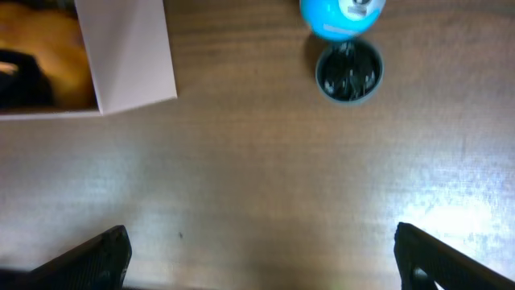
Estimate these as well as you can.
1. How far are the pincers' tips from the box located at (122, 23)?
19.7 cm
